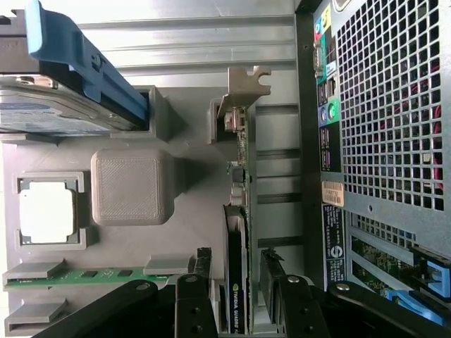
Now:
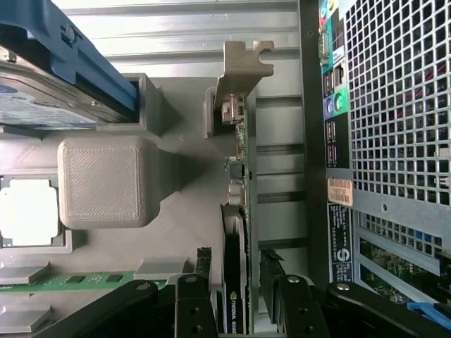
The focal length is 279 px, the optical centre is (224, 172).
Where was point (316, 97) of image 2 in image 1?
[311, 106]
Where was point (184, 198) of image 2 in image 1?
[189, 198]
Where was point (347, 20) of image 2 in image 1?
[338, 37]
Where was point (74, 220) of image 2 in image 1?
[105, 218]
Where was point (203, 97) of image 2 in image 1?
[207, 106]
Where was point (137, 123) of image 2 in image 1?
[147, 131]
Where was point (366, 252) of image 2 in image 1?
[357, 249]
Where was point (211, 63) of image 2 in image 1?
[214, 73]
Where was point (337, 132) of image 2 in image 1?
[330, 139]
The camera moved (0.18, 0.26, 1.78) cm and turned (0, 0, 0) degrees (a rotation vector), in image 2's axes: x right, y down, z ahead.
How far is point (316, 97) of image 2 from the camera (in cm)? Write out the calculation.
In image 1: (311, 106)
Lens distortion: small
With the camera's turn undone = (311, 106) rotated by (0, 0, 0) degrees = (311, 106)
Shift in y = 106 − 97 = 9 px, too small to triangulate
Depth by eye ≈ 21.3 cm
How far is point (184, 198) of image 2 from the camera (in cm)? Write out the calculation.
In image 1: (189, 198)
Lens distortion: small
With the camera's turn undone = (189, 198) rotated by (0, 0, 0) degrees = (189, 198)
Shift in x = 189 − 184 = 5 px, too small to triangulate
Depth by eye ≈ 22.8 cm
